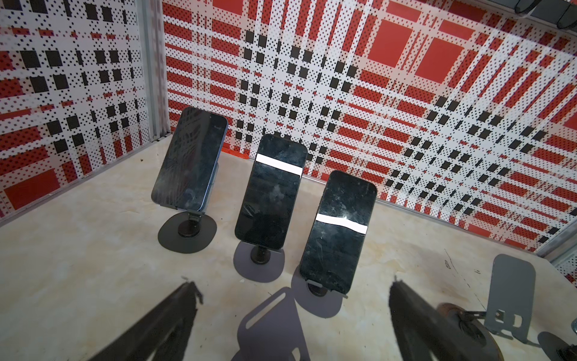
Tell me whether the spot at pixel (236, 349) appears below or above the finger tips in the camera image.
below
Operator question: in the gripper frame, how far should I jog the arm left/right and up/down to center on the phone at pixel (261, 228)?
0.041 m left, 0.099 m down
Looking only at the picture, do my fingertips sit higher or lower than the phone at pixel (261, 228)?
lower
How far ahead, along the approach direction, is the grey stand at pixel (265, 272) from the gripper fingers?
0.162 m
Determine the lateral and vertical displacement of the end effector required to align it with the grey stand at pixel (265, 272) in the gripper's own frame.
0.040 m left, 0.179 m down
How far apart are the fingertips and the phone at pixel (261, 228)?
0.196 m
